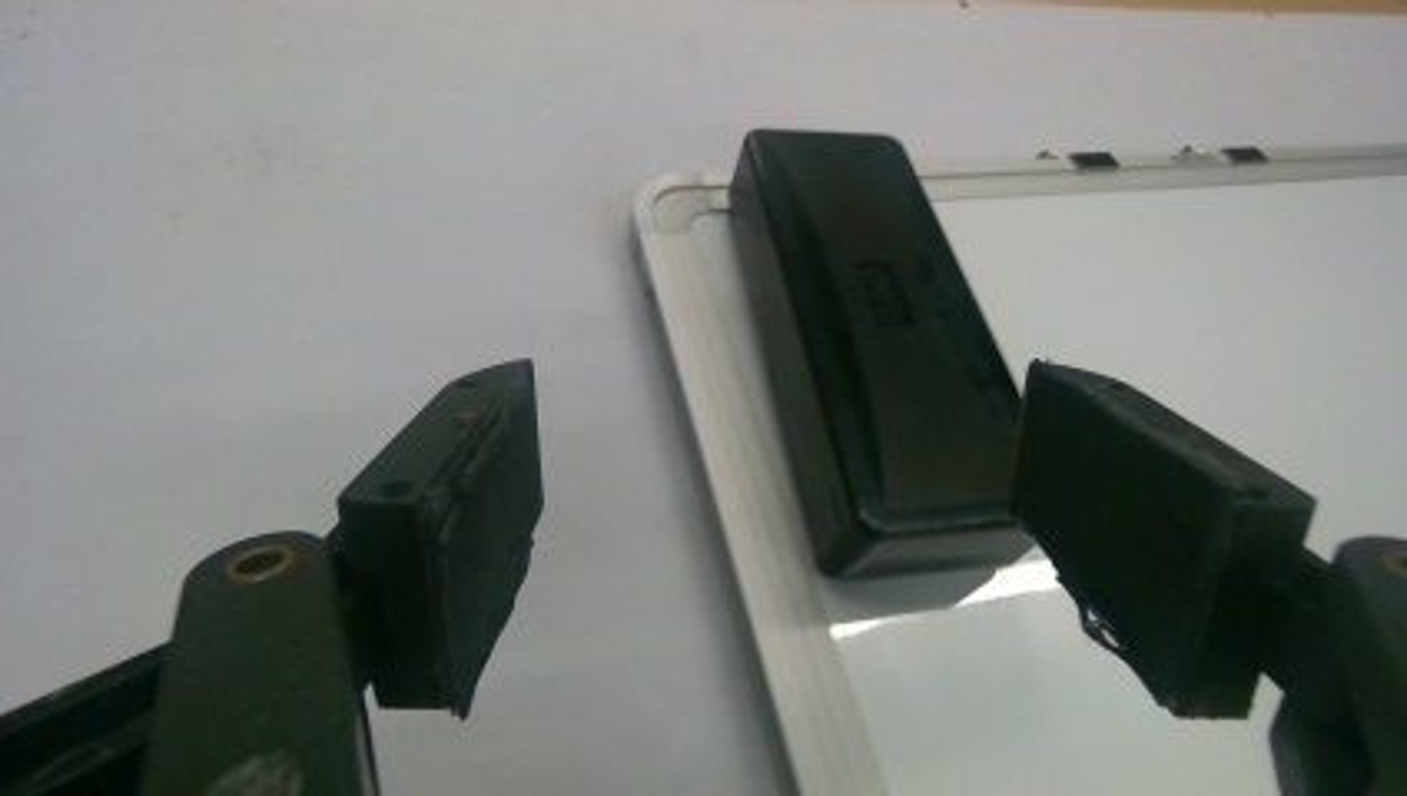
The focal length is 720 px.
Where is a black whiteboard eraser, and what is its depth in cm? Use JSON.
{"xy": [897, 399], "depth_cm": 15.9}
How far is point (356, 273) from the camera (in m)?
0.203
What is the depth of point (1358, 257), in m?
0.276
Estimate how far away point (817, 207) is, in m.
0.192
